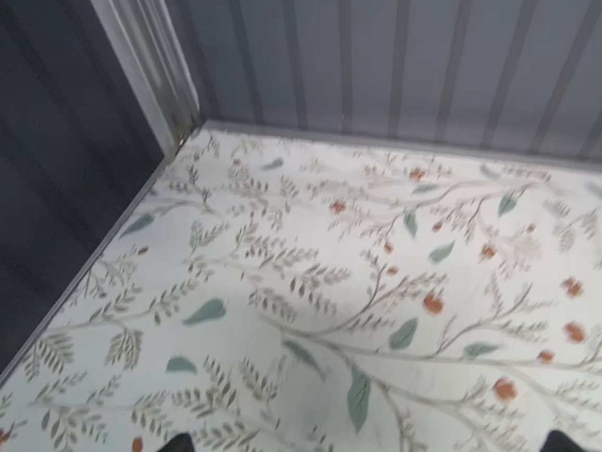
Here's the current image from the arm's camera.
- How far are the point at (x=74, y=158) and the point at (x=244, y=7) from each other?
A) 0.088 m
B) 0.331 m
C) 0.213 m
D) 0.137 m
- C
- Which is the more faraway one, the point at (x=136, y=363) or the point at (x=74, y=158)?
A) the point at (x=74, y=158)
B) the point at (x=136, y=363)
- A
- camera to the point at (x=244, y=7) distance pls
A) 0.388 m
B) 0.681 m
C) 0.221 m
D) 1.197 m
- A
